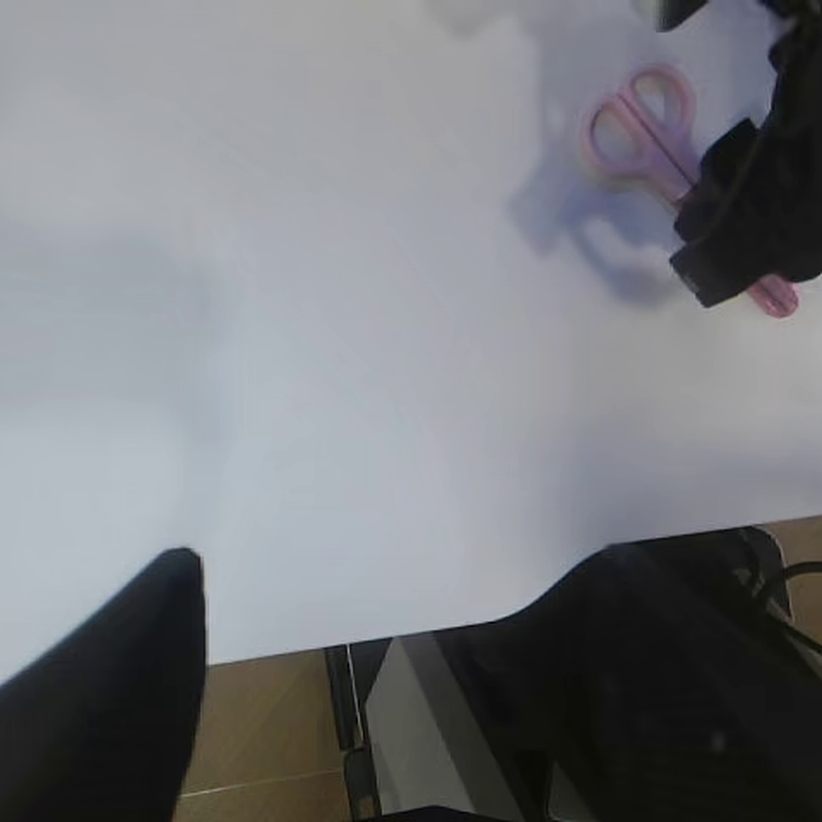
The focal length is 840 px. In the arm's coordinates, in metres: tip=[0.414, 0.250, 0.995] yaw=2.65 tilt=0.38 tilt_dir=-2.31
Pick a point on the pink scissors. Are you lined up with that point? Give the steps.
Pink scissors: pixel (661, 161)
Where the gripper would land: (335, 462)
Gap right in the image ≈ 0.139 m
Gap up in the image ≈ 0.128 m
Image right, in the arm's axes = (cos(yaw), sin(yaw)) = (cos(2.65), sin(2.65)) = (-0.882, 0.472)
Image up, in the arm's axes = (-sin(yaw), cos(yaw)) = (-0.472, -0.882)
Move = gap right × image right + gap up × image up = 0.139 × (-0.882, 0.472) + 0.128 × (-0.472, -0.882) = (-0.183, -0.047) m
Target = tip + move = (0.414, 0.250) + (-0.183, -0.047) = (0.231, 0.203) m
Length of the move = √((-0.183)² + (-0.047)²) = 0.189 m
Lined up (within 0.02 m)? 0.189 ≥ 0.02, so no
